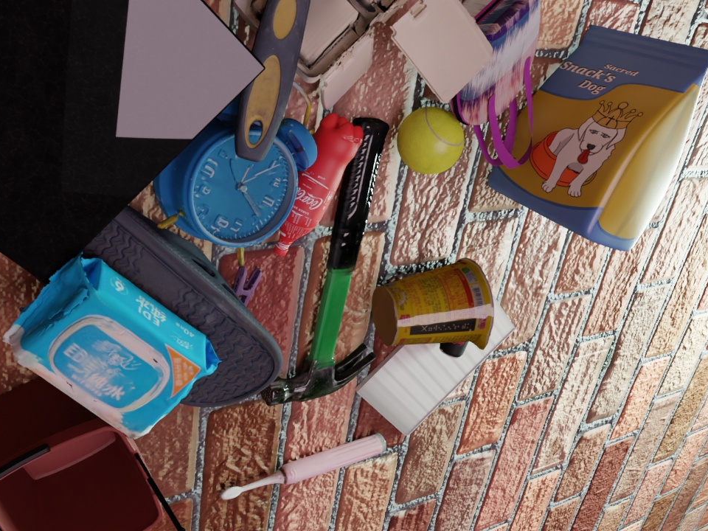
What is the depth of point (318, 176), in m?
0.609
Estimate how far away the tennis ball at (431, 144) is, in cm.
66.0
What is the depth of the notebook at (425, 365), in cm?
87.7
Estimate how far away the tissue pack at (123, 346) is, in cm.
52.2
